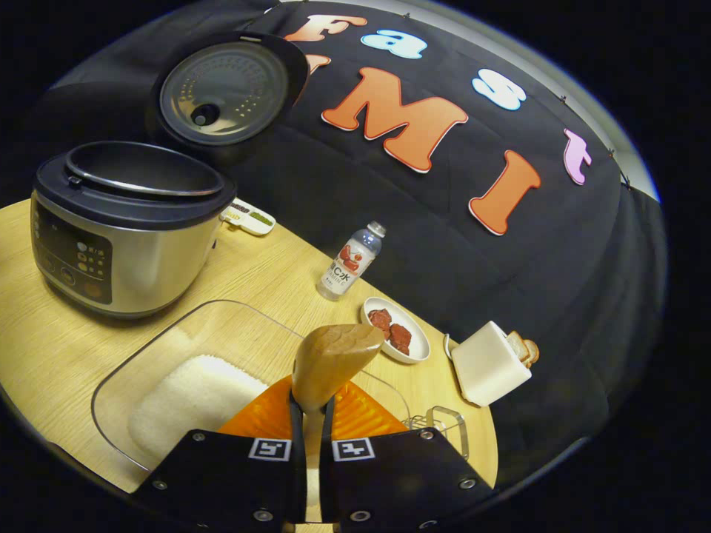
- depth order the surface at x=358, y=443 vs the surface at x=347, y=249 - farther: The surface at x=347, y=249
- the surface at x=219, y=403 range from camera: 5.8 inches
- distance the surface at x=499, y=377 to the surface at x=344, y=273: 16.7 inches
- the surface at x=421, y=212 distance to camera: 25.9 inches
- the surface at x=347, y=249 to the surface at x=358, y=443 straight line: 15.5 inches
